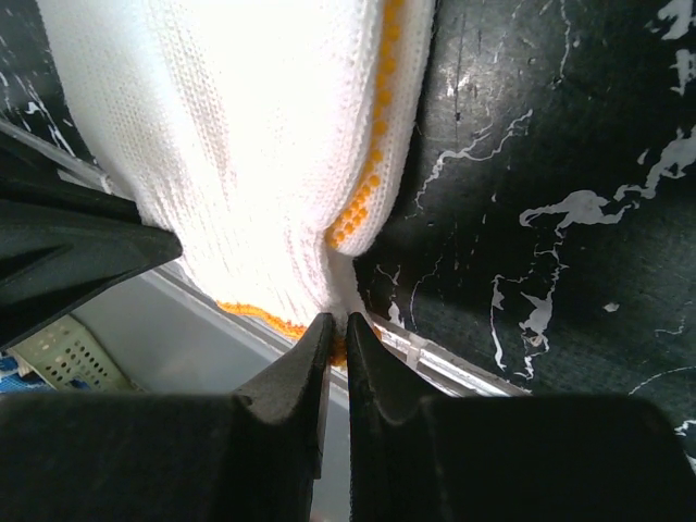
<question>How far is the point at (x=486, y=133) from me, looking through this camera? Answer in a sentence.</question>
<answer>That's 10.1 centimeters.</answer>
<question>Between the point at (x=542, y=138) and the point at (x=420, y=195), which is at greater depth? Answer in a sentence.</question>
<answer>That would be the point at (x=420, y=195).</answer>
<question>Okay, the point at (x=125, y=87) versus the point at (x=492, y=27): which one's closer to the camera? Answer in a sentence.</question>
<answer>The point at (x=492, y=27) is nearer.</answer>
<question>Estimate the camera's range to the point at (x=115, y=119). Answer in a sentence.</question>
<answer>It's about 13.8 centimeters away.</answer>
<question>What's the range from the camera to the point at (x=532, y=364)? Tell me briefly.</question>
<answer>About 14.1 centimeters.</answer>
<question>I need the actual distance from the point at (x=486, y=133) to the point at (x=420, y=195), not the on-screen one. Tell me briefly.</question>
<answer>Best guess: 2.8 centimeters.</answer>
